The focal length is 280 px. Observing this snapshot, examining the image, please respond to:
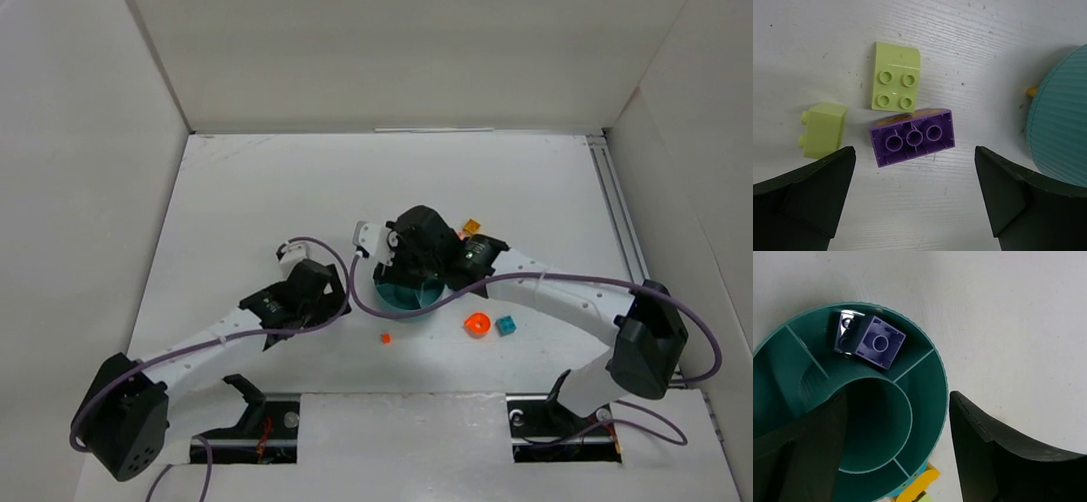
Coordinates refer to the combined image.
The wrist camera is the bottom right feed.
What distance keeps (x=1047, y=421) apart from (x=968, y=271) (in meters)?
0.267

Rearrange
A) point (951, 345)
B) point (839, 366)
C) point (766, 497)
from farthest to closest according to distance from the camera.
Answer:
1. point (951, 345)
2. point (839, 366)
3. point (766, 497)

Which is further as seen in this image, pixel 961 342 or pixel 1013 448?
pixel 961 342

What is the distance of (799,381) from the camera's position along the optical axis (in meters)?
0.233

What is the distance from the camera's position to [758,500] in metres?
0.062

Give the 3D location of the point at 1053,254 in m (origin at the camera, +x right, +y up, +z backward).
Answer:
(0.178, 0.163, -0.370)

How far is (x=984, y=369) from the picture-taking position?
1.174 ft

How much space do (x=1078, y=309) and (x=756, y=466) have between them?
464 mm

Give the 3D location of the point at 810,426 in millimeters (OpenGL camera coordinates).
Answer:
(-38, -17, -96)

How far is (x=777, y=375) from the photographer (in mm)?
222

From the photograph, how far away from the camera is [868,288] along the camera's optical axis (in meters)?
0.267

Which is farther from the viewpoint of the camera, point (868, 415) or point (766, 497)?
point (868, 415)

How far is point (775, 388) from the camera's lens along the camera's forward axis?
22.2 centimetres

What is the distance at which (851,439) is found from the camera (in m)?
0.209

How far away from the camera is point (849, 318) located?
0.662 feet

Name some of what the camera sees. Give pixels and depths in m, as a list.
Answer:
- yellow brick (917,487): 0.311 m
- round teal dish (758,367): 0.206 m

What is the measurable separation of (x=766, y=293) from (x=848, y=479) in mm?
171

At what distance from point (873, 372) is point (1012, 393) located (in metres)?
0.268
